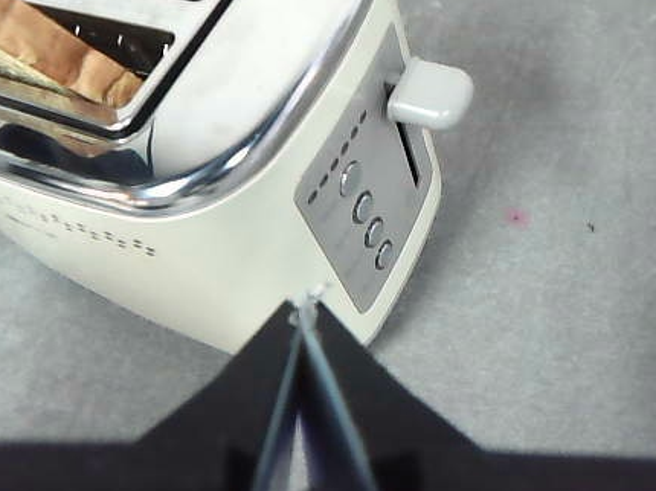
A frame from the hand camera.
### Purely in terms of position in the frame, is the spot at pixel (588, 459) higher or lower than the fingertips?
The spot at pixel (588, 459) is lower in the frame.

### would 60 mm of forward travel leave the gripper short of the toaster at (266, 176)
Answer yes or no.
Yes.

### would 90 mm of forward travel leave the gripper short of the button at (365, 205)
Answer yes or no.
Yes.

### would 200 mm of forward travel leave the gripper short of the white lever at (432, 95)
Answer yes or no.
No.

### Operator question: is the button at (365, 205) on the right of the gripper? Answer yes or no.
Yes.

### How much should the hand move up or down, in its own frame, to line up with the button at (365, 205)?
For the arm to point straight at the button at (365, 205), its up/down shift in the gripper frame is 1.4 in down.

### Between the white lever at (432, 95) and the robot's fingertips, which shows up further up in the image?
In the image, the white lever at (432, 95) appears further up.

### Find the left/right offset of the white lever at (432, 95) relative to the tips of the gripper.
The lateral shift required before the jaws line up with the white lever at (432, 95) is 1.8 in right.

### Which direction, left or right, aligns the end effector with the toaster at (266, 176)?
From the hand's current position, the toaster at (266, 176) is to the left.

